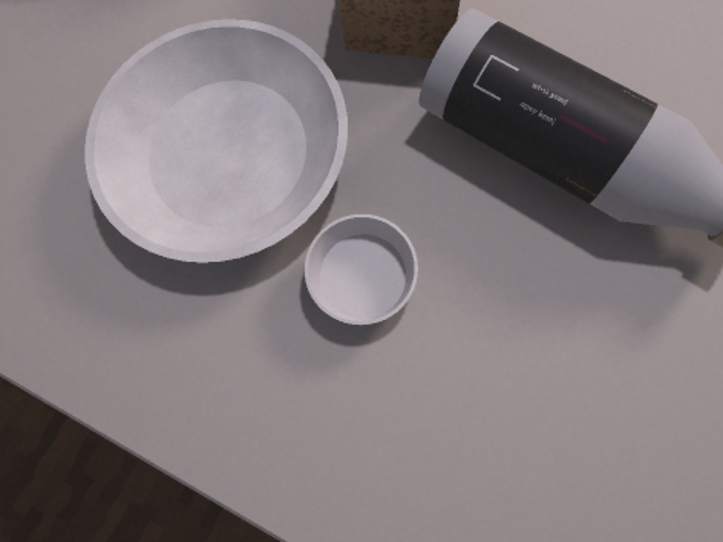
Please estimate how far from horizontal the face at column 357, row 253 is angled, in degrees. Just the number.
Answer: 0
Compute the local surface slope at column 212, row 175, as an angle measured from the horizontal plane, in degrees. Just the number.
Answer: 0
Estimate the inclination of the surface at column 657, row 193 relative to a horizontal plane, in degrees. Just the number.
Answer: 51
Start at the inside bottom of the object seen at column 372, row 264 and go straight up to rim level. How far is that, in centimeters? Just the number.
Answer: 1.8
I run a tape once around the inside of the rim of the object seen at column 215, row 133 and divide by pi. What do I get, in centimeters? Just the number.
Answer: 13.2
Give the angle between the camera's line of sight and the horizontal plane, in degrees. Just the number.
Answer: 76
